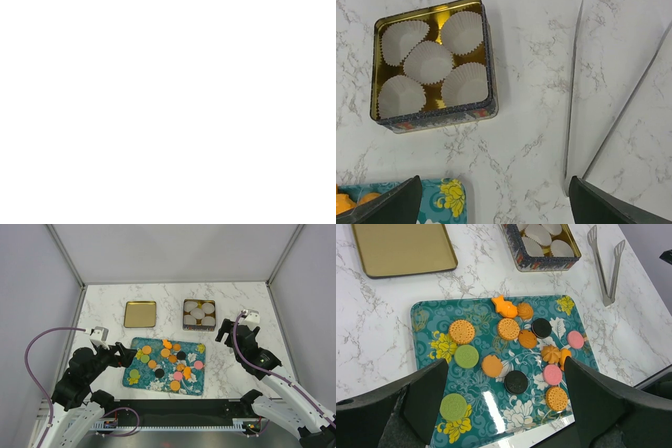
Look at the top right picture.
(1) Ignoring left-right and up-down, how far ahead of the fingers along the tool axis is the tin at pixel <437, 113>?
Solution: 17.9 centimetres forward.
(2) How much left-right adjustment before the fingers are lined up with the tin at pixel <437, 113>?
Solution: My estimate is 7.5 centimetres to the left.
